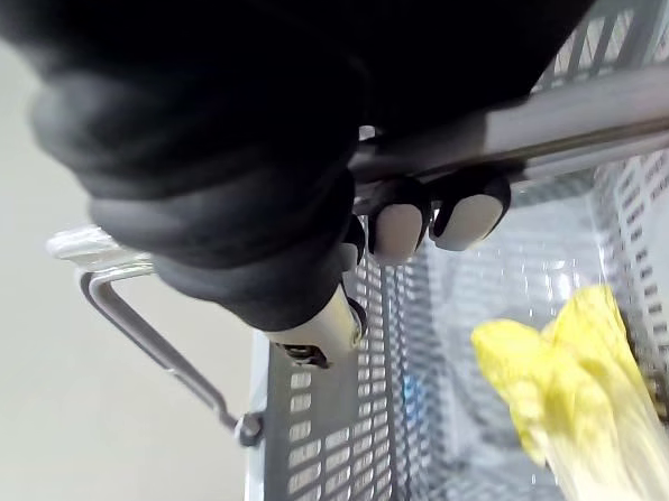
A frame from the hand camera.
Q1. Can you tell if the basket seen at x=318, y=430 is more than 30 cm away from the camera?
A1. no

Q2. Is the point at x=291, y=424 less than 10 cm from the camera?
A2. no

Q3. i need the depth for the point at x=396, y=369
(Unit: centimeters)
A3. 35.1

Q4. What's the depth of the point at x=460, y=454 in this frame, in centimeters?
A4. 32.4

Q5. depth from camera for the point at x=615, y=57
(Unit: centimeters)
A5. 22.6

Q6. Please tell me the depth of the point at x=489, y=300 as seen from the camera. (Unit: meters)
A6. 0.345

